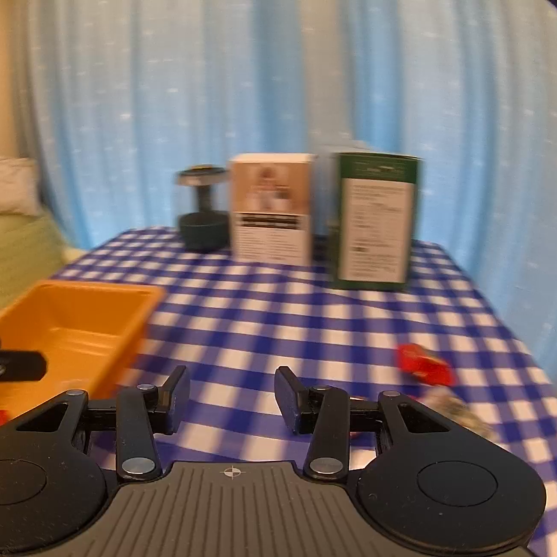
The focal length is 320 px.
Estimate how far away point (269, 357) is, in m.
0.35
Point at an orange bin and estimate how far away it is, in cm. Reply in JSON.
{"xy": [88, 327], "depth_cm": 41.1}
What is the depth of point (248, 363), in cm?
34.6
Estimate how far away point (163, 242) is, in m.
0.71
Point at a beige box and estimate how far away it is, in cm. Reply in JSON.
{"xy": [269, 184], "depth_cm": 50.4}
